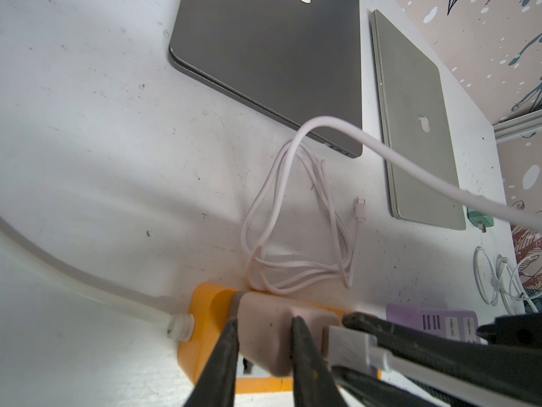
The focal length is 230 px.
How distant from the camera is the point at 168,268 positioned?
14.0 centimetres

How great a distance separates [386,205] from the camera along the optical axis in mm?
291

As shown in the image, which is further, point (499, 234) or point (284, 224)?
point (499, 234)

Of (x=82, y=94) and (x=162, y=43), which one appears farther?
(x=162, y=43)

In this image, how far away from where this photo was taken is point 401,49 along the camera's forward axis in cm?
37.3

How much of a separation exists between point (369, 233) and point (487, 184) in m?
0.498

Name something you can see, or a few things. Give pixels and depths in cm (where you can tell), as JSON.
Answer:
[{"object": "beige plug", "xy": [265, 338], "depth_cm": 9.9}, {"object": "orange power strip", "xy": [209, 306], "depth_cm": 12.8}, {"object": "purple adapter", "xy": [431, 317], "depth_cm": 24.8}, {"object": "white laptop charger", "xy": [349, 342]}, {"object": "loose coil", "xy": [293, 247], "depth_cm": 19.8}]

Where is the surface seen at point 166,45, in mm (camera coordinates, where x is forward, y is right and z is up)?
(160, -76, 107)

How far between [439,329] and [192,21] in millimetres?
356

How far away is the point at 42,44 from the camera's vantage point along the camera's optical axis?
12.0 centimetres

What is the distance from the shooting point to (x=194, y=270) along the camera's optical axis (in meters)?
0.148

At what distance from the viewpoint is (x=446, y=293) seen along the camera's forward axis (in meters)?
0.345

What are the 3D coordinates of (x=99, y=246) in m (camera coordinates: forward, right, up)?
(0.122, -0.094, -0.022)

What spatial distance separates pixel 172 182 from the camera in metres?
0.149

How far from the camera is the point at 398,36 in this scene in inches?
14.86

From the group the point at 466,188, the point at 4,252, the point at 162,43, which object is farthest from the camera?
the point at 466,188

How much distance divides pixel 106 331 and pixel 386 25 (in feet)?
1.588

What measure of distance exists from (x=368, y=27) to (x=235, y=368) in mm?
433
